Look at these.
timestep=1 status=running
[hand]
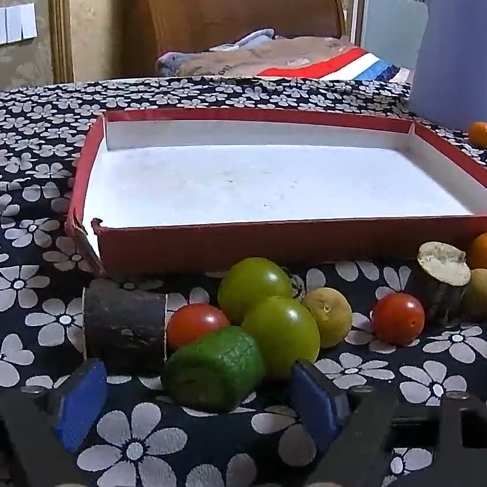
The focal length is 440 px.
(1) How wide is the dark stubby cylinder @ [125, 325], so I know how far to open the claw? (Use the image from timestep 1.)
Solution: Just about 3.2 cm.
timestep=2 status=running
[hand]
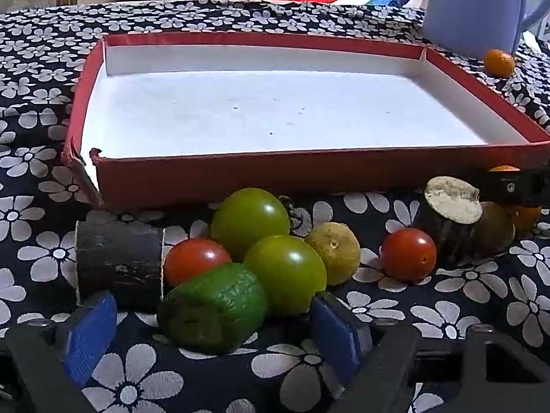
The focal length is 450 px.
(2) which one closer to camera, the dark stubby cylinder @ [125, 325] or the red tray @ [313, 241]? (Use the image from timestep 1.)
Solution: the dark stubby cylinder
